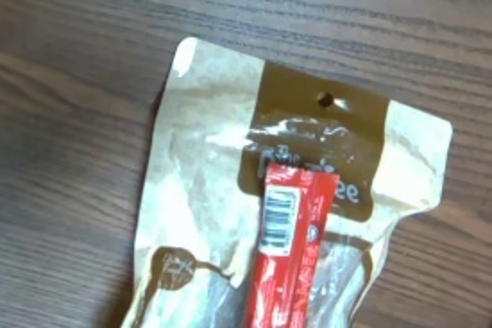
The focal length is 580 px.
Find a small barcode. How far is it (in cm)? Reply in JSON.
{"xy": [279, 215], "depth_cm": 26.4}
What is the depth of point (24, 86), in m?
0.272
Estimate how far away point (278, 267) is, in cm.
27.0
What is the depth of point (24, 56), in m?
0.270
